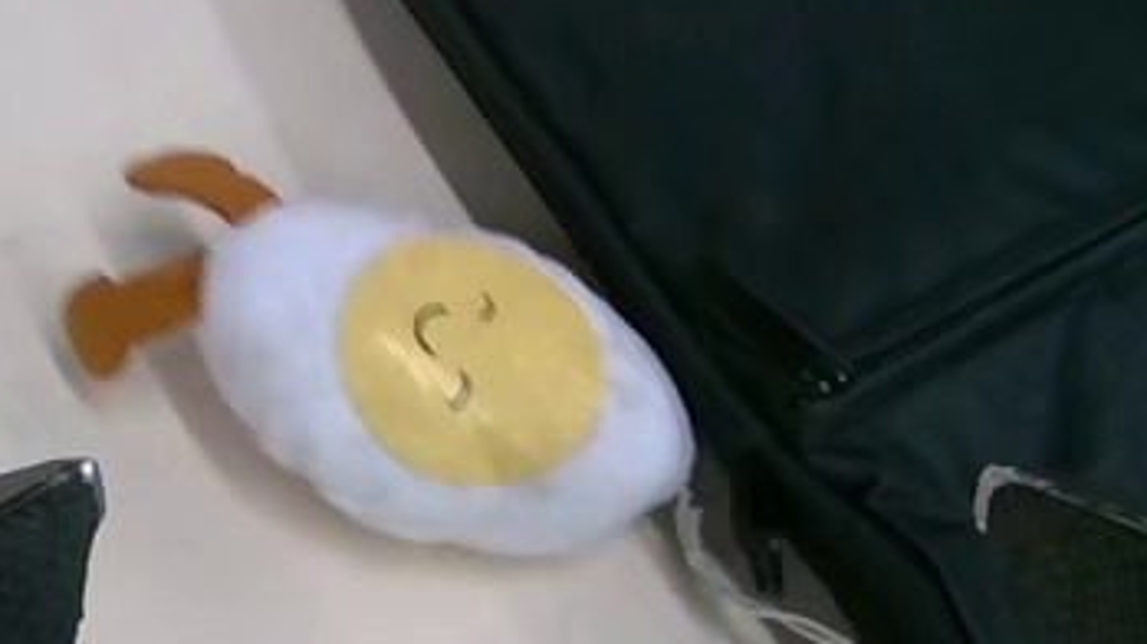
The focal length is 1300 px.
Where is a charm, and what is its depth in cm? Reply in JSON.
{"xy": [422, 372], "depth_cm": 22.3}
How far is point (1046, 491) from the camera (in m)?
0.09
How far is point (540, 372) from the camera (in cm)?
22.9
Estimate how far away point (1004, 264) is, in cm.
25.0
